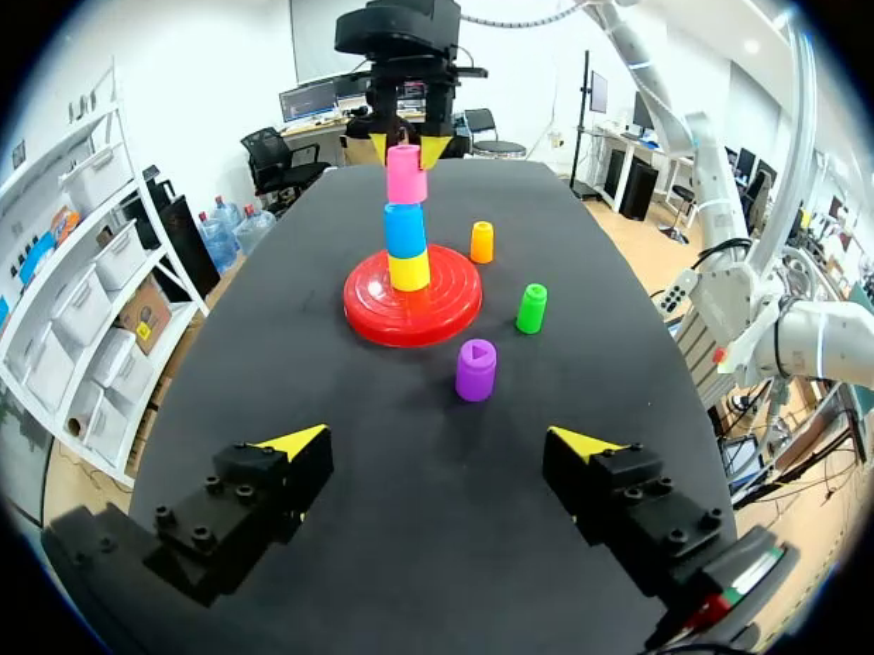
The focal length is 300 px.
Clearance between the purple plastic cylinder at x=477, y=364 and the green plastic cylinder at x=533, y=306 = 7.6 cm
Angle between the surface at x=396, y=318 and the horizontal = 7 degrees
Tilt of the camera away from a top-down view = 43 degrees
